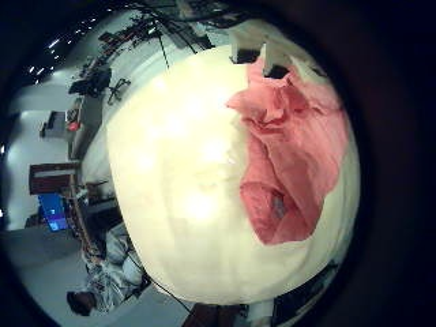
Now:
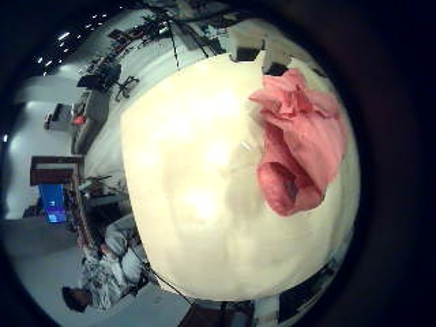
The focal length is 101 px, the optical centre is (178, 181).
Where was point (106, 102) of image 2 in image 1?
[99, 107]
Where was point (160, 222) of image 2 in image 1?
[151, 232]
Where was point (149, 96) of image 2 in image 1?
[132, 103]
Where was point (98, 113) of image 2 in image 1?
[92, 118]
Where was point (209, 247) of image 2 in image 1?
[199, 256]
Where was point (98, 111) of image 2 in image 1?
[92, 116]
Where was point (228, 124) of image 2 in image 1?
[212, 130]
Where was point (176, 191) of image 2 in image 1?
[163, 203]
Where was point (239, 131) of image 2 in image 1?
[224, 137]
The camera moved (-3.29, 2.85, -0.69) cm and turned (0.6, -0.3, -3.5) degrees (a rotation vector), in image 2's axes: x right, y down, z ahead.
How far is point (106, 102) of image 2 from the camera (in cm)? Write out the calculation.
In image 1: (99, 107)
Lens distortion: too large to triangulate
Depth by eye ≈ 192.8 cm
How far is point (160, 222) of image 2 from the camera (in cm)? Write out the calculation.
In image 1: (151, 232)
Lens distortion: too large to triangulate
Depth by eye ≈ 27.2 cm
